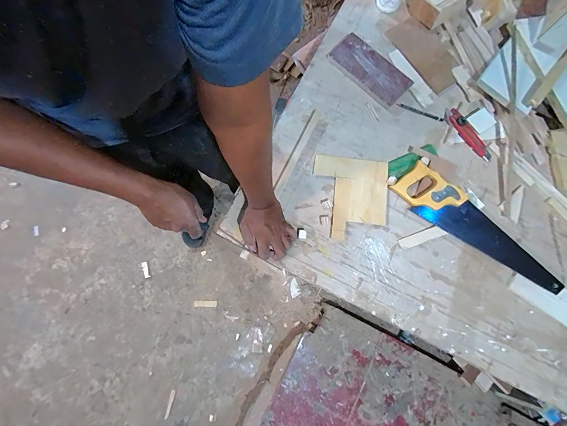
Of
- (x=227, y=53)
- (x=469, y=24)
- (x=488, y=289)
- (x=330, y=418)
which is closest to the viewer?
(x=227, y=53)

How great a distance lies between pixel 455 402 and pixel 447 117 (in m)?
1.133

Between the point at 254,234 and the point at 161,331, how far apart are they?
91.8 centimetres

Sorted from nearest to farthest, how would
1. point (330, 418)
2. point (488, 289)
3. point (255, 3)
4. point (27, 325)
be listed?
1. point (255, 3)
2. point (488, 289)
3. point (330, 418)
4. point (27, 325)

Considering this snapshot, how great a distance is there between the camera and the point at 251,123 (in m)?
0.334

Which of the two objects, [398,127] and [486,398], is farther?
[486,398]

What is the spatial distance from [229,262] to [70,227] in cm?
77.1

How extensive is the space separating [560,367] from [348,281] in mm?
487

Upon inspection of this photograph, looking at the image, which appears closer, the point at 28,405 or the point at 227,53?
the point at 227,53

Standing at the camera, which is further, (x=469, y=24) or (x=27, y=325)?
(x=27, y=325)

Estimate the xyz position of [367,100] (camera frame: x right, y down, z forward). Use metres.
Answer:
(0.215, -0.289, 0.701)

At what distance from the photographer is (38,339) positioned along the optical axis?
46.65 inches

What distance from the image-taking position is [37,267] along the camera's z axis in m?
1.246

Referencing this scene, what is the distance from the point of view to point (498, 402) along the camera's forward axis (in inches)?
45.17

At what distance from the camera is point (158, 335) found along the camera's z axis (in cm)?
119.6

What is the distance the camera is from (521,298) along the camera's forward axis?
0.609 metres

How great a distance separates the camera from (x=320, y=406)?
1080 mm

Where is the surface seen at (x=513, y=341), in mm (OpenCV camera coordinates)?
(502, 280, 594)

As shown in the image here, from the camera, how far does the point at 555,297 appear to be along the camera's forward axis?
602mm

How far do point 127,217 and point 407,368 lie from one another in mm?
1403

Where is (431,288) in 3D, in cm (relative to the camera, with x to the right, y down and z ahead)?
(33.0, 16.8, 61.0)

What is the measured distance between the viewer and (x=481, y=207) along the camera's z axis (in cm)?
63.4

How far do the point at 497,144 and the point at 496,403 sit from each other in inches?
44.17
